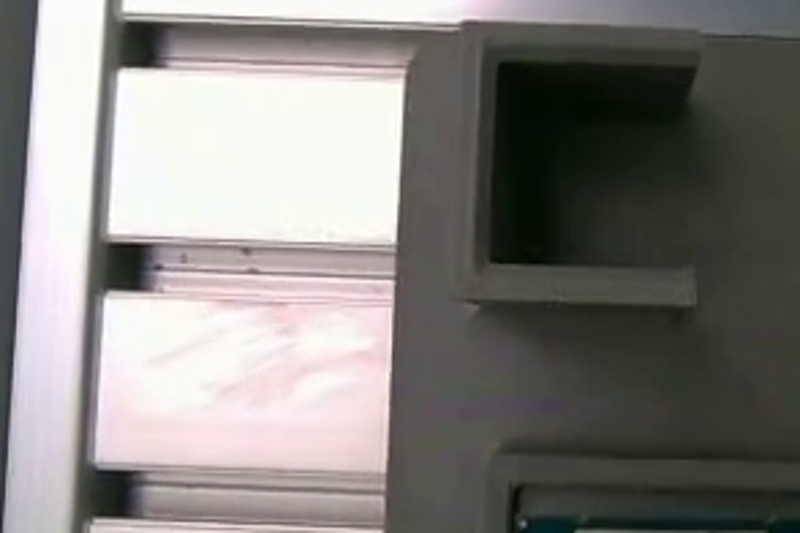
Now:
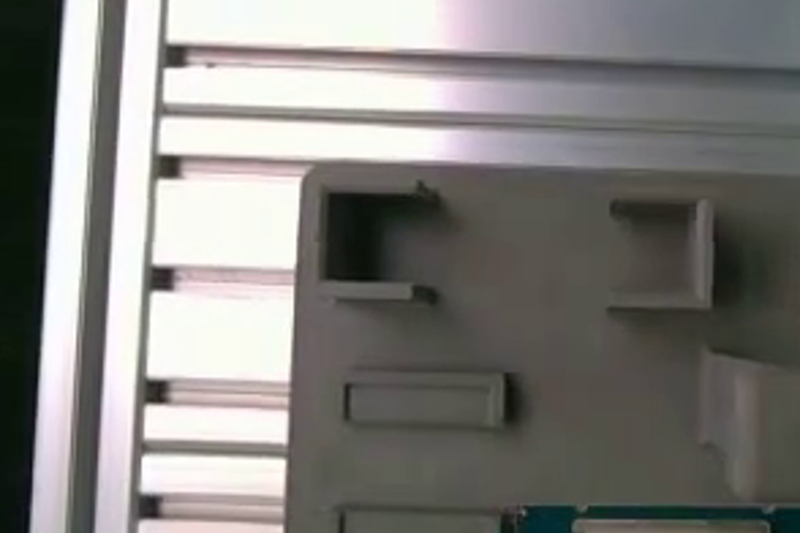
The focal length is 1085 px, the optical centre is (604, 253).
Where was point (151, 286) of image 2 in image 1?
[103, 281]
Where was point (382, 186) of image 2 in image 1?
[627, 50]
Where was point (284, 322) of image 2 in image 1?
[370, 357]
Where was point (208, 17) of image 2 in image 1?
out of view
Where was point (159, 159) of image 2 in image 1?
[120, 27]
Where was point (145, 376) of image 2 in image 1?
[92, 461]
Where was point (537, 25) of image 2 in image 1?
out of view
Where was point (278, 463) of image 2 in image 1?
out of view
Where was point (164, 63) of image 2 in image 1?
out of view
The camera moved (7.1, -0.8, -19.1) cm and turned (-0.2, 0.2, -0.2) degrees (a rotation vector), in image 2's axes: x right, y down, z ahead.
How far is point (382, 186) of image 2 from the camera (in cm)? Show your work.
Match in image 1: (627, 50)
Lens distortion: small
Corrected for the turn = (627, 50) rotated by (0.2, -0.2, 0.2) degrees = (624, 46)
Shift in x = 624 − 382 = 242 px
Pixels from centre = 624 − 604 = 20 px
Depth = (focal length × move right − pixels from centre × move ahead) ÷ shift = (1085 × 7.1 − 20 × (-19.1)) ÷ 242 = (7703.5 − (-382)) ÷ 242 = 8085.5 ÷ 242 = 33.4 cm
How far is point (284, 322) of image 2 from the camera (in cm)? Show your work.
Match in image 1: (370, 357)
Lens distortion: small
Corrected for the turn = (370, 357) rotated by (0.2, -0.2, 0.2) degrees = (366, 352)
Shift in x = 366 − 284 = 82 px
Pixels from centre = 366 − 604 = -238 px
Depth = (focal length × move right − pixels from centre × move ahead) ÷ shift = (1085 × 7.1 − (-238) × (-19.1)) ÷ 82 = (7703.5 − 4545.8) ÷ 82 = 3157.7 ÷ 82 = 38.5 cm
